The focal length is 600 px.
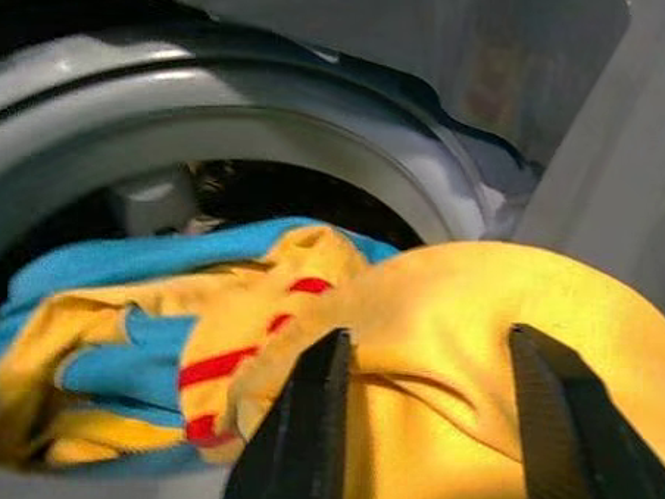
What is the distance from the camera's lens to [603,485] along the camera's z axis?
2.78 inches

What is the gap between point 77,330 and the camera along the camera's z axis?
28.6cm

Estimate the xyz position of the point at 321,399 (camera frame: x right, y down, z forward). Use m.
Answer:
(-0.002, 0.023, 0.090)

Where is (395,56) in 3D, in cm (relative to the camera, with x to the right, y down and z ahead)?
(3.3, -10.0, 31.1)

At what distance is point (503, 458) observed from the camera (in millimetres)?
102

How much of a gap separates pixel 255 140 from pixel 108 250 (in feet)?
0.54

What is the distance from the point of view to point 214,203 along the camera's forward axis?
0.53m

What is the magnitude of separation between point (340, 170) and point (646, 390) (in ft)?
1.14

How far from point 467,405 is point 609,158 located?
3.10 inches

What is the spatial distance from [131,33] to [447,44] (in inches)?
9.74

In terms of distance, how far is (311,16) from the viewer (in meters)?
0.33

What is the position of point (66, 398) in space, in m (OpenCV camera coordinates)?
(-0.125, 0.070, 0.284)

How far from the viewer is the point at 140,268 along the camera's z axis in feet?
1.06

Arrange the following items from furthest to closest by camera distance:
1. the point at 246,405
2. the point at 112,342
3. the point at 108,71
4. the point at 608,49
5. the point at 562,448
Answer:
1. the point at 108,71
2. the point at 112,342
3. the point at 608,49
4. the point at 246,405
5. the point at 562,448

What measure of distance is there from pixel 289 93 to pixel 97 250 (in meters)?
0.17

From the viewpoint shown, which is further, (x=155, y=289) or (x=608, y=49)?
(x=155, y=289)

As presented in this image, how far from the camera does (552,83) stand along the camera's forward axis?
24.2 centimetres

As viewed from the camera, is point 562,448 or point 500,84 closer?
point 562,448

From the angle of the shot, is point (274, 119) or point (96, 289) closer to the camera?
point (96, 289)

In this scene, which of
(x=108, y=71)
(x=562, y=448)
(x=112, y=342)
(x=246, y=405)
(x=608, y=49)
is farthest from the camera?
(x=108, y=71)

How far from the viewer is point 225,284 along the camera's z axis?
302 mm

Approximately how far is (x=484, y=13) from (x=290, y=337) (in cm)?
18.4

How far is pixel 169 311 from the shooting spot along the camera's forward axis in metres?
0.29
